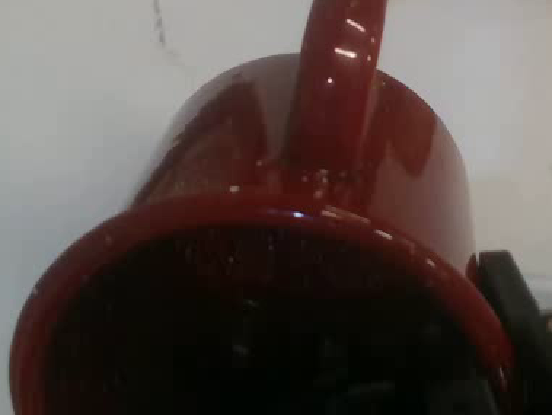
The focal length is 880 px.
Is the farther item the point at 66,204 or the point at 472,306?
the point at 66,204

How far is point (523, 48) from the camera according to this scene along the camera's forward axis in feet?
1.463

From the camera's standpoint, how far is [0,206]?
1.645 feet

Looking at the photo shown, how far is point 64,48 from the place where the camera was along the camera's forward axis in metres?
0.494

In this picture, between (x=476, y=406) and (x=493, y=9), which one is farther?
(x=493, y=9)

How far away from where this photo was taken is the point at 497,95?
44.8 cm

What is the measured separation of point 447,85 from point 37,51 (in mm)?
229

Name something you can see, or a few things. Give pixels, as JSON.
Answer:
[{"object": "red mug", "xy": [284, 289]}]

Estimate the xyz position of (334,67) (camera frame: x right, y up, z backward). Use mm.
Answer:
(9, 22, -136)

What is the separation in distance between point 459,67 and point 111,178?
19.7 cm

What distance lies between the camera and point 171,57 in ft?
1.579

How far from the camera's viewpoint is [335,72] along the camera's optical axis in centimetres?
13.6

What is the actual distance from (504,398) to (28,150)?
40.1 centimetres

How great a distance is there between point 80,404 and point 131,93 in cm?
33.1

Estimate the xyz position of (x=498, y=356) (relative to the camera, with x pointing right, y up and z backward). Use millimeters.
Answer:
(35, -23, -140)

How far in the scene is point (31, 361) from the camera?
0.154 m

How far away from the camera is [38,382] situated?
0.515 feet

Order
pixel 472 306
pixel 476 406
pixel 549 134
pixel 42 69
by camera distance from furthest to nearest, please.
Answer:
1. pixel 42 69
2. pixel 549 134
3. pixel 472 306
4. pixel 476 406
